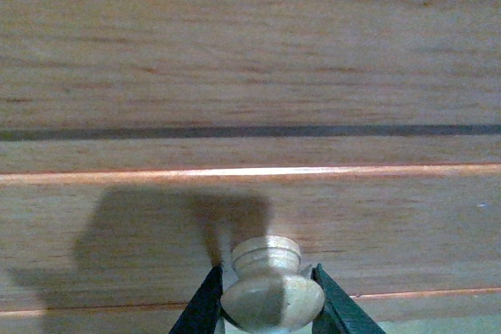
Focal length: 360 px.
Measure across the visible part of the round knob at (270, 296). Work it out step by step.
Physical size ≈ 2.3 cm
Endpoints: (241, 243), (289, 331)
Size in pixels = √((289 - 241)² + (331 - 243)²) = 100 px
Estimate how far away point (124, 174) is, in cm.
6.4
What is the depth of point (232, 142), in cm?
6.0
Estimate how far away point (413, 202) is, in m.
0.076
